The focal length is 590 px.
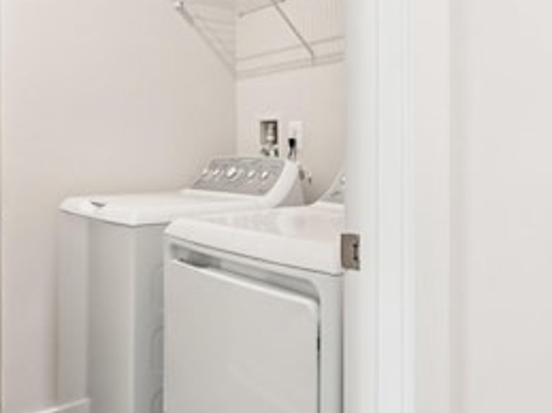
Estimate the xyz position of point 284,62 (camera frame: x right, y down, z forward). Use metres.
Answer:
(0.05, -0.63, 2.52)

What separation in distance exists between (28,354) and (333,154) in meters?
1.36

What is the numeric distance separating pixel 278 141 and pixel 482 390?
66.5 inches

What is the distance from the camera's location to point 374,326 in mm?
925

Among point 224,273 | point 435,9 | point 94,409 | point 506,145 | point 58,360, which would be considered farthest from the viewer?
point 58,360

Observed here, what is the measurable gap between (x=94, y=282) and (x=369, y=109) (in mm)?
1346

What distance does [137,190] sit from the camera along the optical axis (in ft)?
8.49

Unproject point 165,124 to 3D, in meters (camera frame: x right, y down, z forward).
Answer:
(-0.47, -0.37, 2.64)

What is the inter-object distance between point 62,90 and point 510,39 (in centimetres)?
185

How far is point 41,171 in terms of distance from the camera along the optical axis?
234cm

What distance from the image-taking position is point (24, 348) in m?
2.38

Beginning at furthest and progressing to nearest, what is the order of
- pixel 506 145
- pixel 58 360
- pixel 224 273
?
pixel 58 360 → pixel 224 273 → pixel 506 145

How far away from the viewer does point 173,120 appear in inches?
105

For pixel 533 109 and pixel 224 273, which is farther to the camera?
pixel 224 273

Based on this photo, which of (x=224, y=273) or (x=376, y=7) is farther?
(x=224, y=273)

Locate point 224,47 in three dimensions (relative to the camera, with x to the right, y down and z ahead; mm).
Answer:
(-230, -772, 2800)

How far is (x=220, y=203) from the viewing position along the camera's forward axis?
2.07 metres

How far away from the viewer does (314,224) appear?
4.70 ft

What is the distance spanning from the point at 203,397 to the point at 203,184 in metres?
1.25

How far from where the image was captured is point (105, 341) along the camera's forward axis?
1.90 meters

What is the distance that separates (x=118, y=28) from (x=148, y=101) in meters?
0.32

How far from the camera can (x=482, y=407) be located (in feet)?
3.38

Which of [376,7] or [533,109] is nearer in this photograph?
[376,7]
